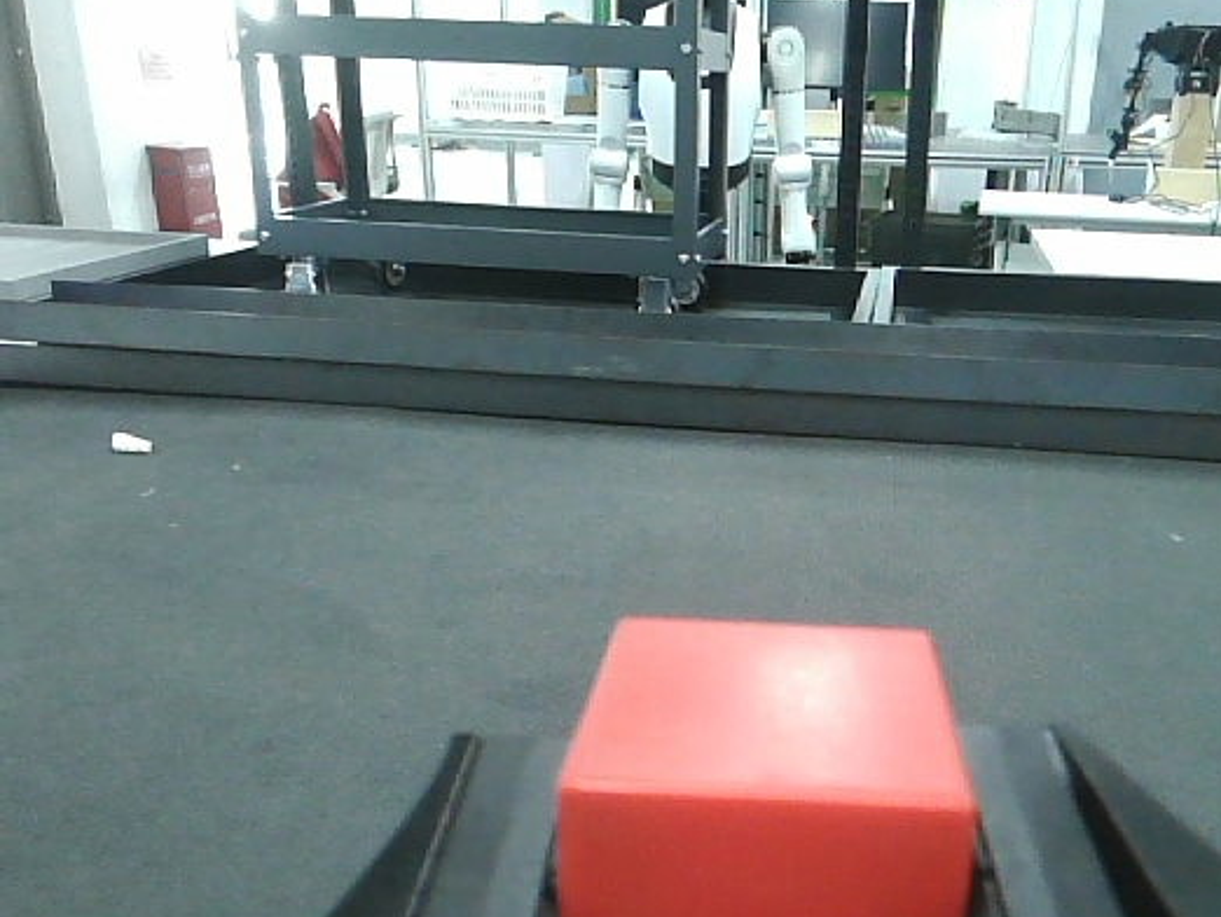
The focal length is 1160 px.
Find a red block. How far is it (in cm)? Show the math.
Location: (766, 829)
Endpoints: (560, 856), (971, 856)
Size in pixels = 971 − 560 = 411 px
Actual size ≈ 3.1 cm
Distance from the camera = focal length × actual size / size in pixels = 1160 × 3.1 / 411 = 8.7 cm
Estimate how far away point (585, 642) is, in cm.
64.6
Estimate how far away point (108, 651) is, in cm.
62.0
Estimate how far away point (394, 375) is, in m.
1.016
